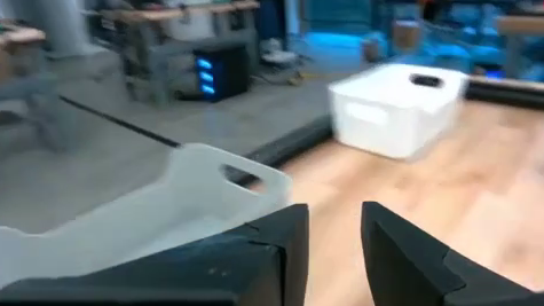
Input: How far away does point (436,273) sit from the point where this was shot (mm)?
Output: around 63 mm
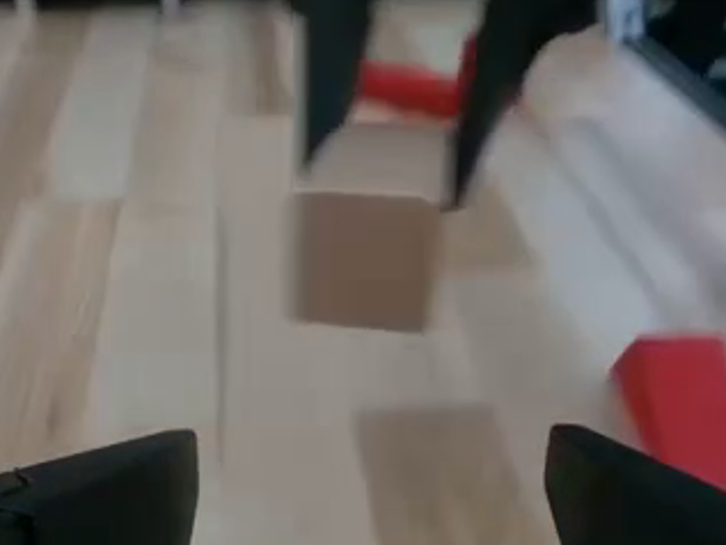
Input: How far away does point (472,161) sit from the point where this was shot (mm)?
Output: around 190 mm
